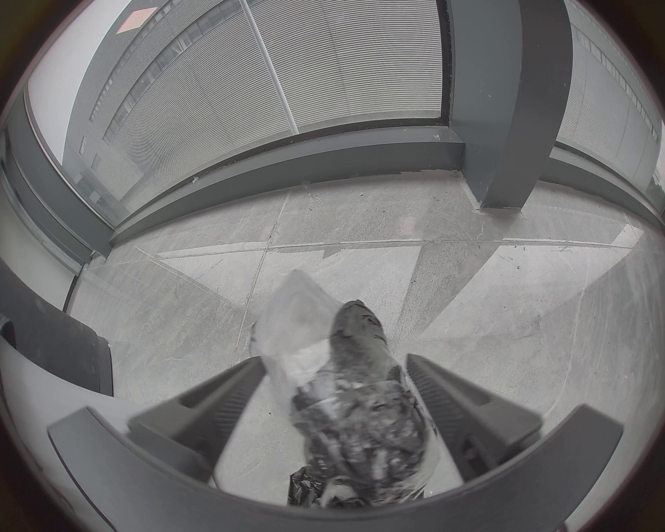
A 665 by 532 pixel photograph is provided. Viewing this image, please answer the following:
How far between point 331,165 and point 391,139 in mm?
89

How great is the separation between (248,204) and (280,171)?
77mm

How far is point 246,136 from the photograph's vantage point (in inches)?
12.14

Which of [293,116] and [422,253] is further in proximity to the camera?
[293,116]

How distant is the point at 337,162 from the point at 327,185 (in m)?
0.036

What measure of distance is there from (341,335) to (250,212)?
25.1 centimetres

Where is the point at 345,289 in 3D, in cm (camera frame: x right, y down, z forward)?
(1.3, 2.0, 16.2)

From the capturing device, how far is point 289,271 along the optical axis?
0.614 ft

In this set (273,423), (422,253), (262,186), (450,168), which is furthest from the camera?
(262,186)

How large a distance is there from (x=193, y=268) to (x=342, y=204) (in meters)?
0.235

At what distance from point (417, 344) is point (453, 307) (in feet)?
0.145

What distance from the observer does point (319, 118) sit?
266 mm

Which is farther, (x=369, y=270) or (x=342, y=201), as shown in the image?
(x=342, y=201)

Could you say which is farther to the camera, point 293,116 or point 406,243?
point 293,116

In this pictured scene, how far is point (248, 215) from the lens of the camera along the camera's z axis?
25.8 centimetres

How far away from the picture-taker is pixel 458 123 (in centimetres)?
17.1

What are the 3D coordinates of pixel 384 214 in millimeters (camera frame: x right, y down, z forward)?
(60, -59, 193)

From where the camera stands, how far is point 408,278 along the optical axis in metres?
0.152

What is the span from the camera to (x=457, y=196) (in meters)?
0.182

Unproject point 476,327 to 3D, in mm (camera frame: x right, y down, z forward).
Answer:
(116, 48, 116)

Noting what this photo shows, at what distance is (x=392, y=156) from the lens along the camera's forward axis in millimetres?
209

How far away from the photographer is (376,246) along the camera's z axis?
0.577 ft

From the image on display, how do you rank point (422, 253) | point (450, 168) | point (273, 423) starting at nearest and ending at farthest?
point (273, 423)
point (422, 253)
point (450, 168)
